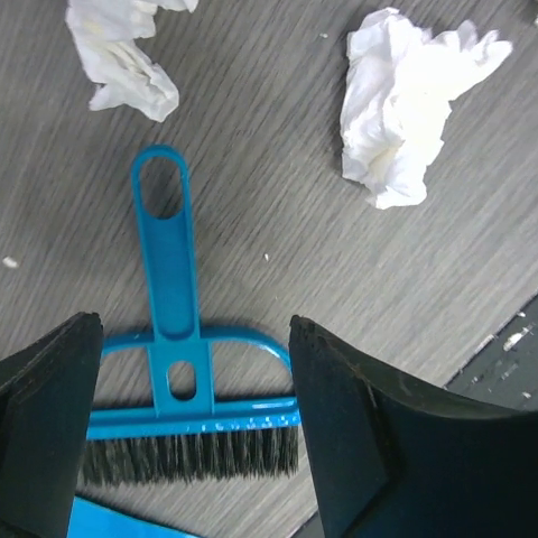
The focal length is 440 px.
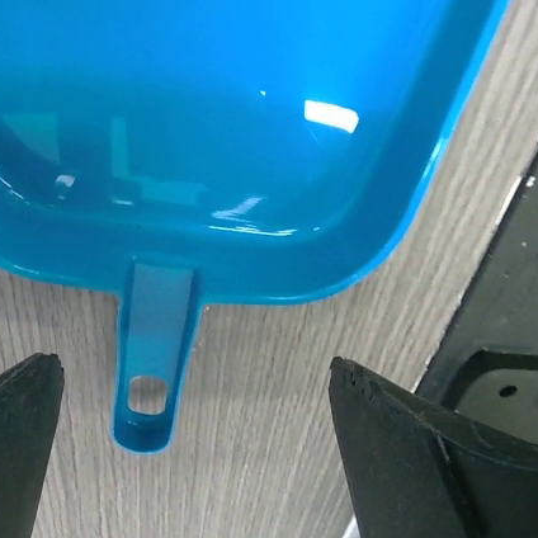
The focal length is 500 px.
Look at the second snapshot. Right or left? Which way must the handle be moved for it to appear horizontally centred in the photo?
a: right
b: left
a
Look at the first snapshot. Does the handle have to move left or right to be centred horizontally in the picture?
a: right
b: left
a
